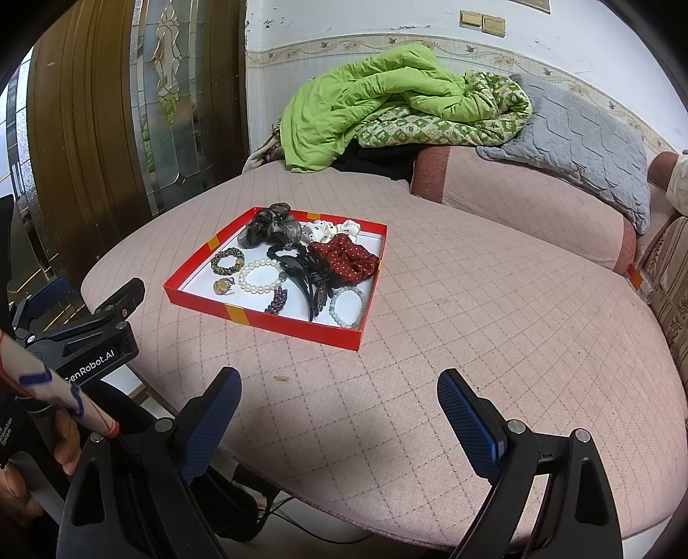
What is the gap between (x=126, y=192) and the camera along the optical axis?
667mm

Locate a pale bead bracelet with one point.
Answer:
[348,308]

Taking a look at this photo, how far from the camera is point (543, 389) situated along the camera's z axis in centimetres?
22.7

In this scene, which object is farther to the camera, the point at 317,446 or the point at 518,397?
the point at 518,397

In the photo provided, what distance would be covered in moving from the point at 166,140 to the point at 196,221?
2.028 feet

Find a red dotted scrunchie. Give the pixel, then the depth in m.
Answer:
(346, 260), 0.361 m

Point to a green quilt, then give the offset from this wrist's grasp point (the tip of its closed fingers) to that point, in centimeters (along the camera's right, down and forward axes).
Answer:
[374, 99], offset (11.2, -66.3, 53.7)

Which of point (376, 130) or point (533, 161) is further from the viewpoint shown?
point (376, 130)

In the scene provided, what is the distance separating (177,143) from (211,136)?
7.15 inches

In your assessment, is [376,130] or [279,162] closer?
[376,130]

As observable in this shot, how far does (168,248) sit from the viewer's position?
0.418 m

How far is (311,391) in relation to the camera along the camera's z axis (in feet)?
0.776

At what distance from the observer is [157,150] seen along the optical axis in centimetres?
72.1

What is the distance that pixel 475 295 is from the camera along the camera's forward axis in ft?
1.187

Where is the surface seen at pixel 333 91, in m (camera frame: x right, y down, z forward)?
(-0.018, -0.671, 0.678)

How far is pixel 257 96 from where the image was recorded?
3.224 ft

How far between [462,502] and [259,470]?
0.177 meters

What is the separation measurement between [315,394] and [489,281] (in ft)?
1.108

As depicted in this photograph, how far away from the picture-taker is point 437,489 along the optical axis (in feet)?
0.544

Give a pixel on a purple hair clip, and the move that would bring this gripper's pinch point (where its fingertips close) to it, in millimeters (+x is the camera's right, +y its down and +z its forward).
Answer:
(277, 300), offset (-75, -31, 184)

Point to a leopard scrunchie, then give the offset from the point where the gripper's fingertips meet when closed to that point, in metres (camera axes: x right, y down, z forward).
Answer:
(227, 261), offset (-0.175, -0.089, 0.251)

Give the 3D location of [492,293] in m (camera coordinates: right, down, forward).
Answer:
(0.241, -0.003, 0.366)

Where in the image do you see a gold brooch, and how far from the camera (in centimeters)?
(224,286), 32.9 centimeters
